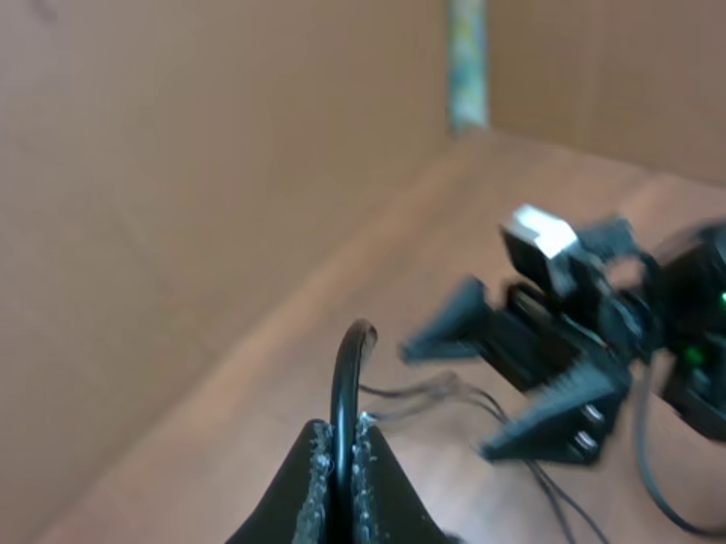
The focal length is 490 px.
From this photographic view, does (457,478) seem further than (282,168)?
No

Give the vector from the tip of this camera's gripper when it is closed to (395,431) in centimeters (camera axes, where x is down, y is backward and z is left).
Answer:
(17.9, -56.2, -4.7)

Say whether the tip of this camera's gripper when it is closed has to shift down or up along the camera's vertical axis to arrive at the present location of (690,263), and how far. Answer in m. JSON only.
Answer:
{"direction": "up", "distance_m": 0.039}

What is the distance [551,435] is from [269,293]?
60.7 centimetres

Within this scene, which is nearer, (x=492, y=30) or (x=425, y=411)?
(x=425, y=411)

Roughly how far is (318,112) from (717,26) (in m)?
0.587

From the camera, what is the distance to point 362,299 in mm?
816

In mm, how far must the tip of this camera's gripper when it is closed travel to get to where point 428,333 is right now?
253

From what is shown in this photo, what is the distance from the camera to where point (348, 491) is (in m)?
0.079

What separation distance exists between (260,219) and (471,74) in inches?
21.99

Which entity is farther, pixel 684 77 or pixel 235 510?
pixel 684 77

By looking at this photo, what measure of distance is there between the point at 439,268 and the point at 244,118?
1.293 ft

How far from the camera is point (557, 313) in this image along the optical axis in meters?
0.328

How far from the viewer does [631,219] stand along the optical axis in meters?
0.831

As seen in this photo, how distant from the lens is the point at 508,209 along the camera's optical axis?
0.900 metres

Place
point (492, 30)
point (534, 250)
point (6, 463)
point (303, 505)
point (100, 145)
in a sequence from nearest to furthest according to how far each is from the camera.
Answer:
1. point (303, 505)
2. point (534, 250)
3. point (100, 145)
4. point (6, 463)
5. point (492, 30)

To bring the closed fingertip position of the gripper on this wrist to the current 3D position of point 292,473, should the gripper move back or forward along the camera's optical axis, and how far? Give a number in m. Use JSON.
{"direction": "back", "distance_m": 0.023}

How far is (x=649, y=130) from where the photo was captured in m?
0.864

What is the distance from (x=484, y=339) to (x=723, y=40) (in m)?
0.674

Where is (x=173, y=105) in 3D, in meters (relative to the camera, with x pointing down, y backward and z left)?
(-0.195, -0.567, 0.222)

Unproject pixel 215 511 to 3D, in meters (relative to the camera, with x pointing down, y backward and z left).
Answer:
(0.310, -0.625, 0.190)

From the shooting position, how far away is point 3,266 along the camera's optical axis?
1.613 ft

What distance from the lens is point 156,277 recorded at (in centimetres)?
64.1

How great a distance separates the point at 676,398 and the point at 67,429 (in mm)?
673

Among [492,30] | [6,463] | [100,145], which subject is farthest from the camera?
[492,30]

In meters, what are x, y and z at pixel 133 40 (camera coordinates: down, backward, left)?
(-0.243, -0.506, 0.240)

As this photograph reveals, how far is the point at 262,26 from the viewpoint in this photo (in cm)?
61.6
